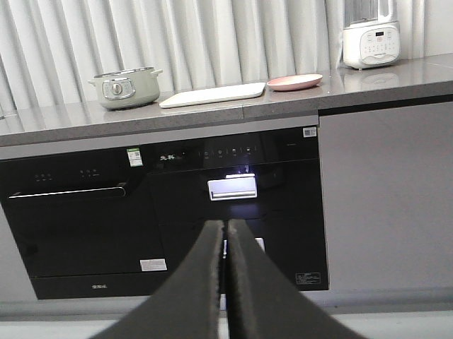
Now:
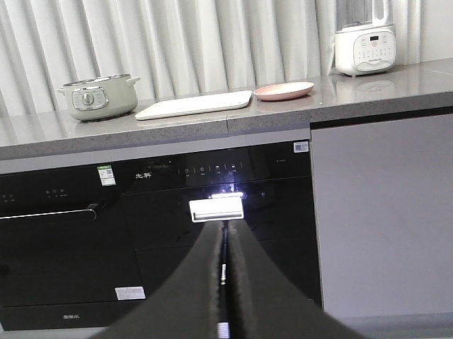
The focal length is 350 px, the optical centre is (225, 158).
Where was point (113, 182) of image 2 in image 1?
[140, 163]
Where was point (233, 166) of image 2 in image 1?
[247, 149]
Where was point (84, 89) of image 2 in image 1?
[113, 80]
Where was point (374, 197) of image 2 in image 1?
[375, 178]
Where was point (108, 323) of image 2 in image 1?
[134, 293]
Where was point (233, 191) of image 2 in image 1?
[247, 172]
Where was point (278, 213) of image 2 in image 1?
[288, 193]
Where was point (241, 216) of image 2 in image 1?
[255, 195]
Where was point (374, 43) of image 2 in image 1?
[379, 38]
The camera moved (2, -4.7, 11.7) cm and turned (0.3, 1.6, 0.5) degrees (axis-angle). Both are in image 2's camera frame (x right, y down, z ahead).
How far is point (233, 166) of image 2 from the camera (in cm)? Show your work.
Same point in image 1: (247, 149)
Lens distortion: small
Without the rotation = (247, 149) rotated by (-0.3, -1.6, -0.5) degrees = (237, 151)
Parallax in y = 151 − 166 = -15 px
Pixels from centre = 151 − 158 = -7 px
Depth = (focal length × move down − pixels from centre × move ahead) / parallax = (350 × (-4.7) − (-7) × 11.7) / (-15) = (-1645 − (-81.9)) / (-15) = -1563.1 / (-15) = 104.2 cm
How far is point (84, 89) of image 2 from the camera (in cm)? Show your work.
Same point in image 1: (113, 80)
Lens distortion: small
Without the rotation = (113, 80) rotated by (-0.3, -1.6, -0.5) degrees = (102, 82)
Parallax in x = 102 − 84 = 18 px
Pixels from centre = 102 − 225 = -123 px
Depth = (focal length × move right − pixels from centre × move ahead) / parallax = (350 × 2 − (-123) × 11.7) / 18 = (700 − (-1439.1)) / 18 = 2139.1 / 18 = 118.8 cm
